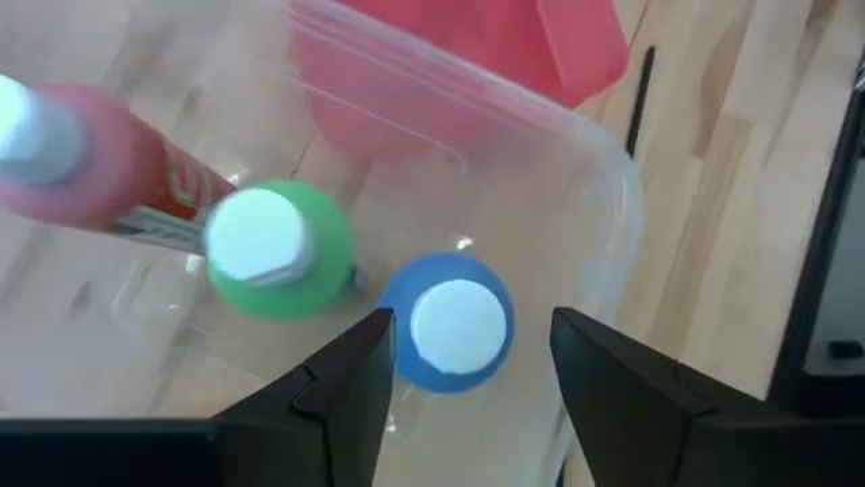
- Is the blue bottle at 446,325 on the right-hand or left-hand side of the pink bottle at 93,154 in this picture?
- right
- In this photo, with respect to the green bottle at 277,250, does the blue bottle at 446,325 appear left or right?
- right
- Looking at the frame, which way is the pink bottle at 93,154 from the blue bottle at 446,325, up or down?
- up
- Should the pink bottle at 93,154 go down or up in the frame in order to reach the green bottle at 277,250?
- down
